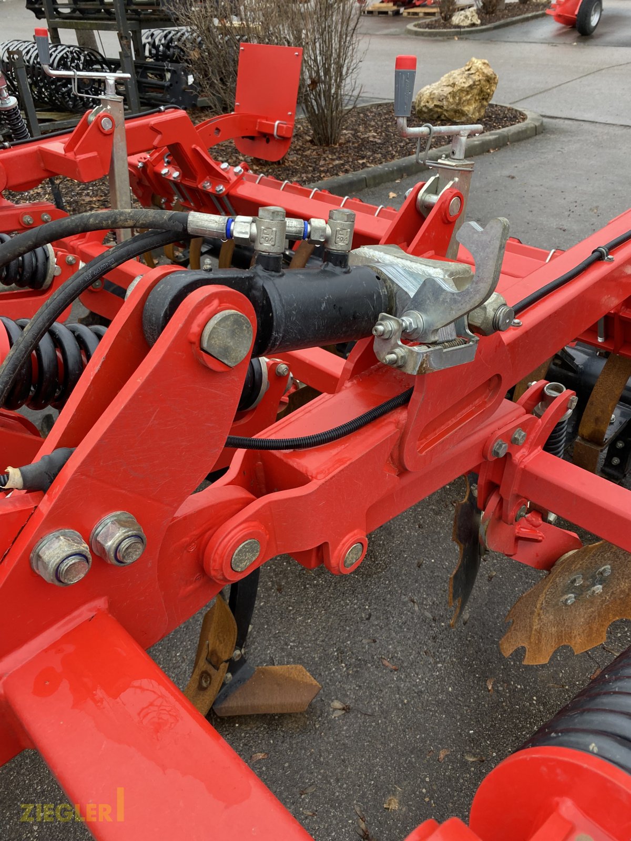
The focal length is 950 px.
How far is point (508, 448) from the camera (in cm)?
134.7
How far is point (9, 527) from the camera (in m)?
0.953
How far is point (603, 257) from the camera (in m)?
1.384
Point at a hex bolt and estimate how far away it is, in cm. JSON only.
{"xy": [61, 557], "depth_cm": 93.6}
